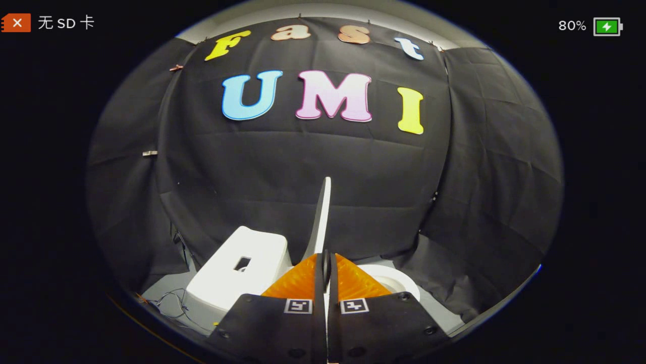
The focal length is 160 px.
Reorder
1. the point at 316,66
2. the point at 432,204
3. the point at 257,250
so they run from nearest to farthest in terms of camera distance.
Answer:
the point at 257,250 < the point at 316,66 < the point at 432,204

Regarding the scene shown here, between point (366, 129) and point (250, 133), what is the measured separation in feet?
1.958

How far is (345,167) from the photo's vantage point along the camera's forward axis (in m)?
0.825

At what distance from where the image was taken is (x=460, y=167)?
2.331ft

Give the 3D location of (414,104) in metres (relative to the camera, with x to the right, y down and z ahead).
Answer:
(0.482, -0.512, 0.702)

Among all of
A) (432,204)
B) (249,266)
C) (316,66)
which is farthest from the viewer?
(432,204)

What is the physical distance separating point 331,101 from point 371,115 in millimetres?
222

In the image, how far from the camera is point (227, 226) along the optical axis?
906mm

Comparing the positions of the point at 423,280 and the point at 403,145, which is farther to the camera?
the point at 423,280

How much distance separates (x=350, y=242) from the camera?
1.021 metres

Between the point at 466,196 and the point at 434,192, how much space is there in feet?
0.793

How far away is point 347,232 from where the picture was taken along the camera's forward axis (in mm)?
983

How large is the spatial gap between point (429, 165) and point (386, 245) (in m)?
0.716

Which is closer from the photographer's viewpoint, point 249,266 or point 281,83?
point 249,266

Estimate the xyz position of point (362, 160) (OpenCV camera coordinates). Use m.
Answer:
(0.180, -0.142, 0.814)

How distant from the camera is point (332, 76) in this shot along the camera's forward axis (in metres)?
0.661

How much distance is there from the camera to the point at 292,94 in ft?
2.259

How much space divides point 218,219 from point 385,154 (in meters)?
1.133

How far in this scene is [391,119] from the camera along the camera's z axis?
2.430ft

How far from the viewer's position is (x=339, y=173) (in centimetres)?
83.5

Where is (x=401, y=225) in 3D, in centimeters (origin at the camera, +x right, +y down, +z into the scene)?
(51.2, 32.4, 100.4)

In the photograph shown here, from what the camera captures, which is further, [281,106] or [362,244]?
[362,244]

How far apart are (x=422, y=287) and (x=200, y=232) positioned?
6.056ft
